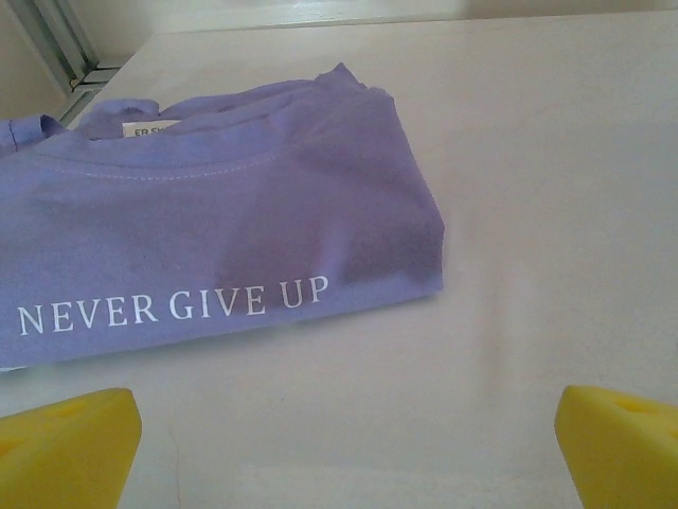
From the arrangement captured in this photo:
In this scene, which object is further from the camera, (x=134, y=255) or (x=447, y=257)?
(x=447, y=257)

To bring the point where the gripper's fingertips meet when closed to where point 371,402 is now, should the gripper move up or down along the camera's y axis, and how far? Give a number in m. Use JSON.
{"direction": "down", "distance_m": 0.022}

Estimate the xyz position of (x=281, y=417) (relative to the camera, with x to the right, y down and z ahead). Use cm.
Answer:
(-2.2, 6.2, 15.8)

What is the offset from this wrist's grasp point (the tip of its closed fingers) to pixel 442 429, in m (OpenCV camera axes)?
(0.036, 0.029, 0.056)

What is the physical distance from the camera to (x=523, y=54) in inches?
13.05

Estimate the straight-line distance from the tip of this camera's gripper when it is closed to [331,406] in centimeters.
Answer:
7.0

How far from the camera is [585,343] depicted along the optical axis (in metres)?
0.167

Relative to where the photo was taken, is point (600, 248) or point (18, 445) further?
point (600, 248)

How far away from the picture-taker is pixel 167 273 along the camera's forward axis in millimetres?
167

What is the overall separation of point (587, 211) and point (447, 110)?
0.118 meters

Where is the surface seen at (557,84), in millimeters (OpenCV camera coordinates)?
(157, -122, 298)

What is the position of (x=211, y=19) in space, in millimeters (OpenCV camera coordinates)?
(-126, -230, 405)

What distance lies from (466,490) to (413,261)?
89 mm

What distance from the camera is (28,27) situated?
381mm

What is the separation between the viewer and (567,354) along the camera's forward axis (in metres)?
0.165

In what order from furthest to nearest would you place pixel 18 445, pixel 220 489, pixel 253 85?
pixel 253 85 → pixel 220 489 → pixel 18 445

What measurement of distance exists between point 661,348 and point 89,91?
0.479 meters

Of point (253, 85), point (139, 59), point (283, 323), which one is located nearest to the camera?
point (283, 323)

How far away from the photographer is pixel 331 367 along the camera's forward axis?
170mm

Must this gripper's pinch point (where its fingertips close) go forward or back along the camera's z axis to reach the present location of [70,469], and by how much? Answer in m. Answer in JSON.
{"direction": "back", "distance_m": 0.021}

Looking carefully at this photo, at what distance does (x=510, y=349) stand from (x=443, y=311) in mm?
31

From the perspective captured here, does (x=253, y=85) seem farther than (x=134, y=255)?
Yes

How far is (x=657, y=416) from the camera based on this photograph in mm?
74

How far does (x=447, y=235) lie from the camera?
0.692 feet

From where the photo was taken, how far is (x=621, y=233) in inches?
8.00

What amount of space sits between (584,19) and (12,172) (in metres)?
0.442

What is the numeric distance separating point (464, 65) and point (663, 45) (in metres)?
0.156
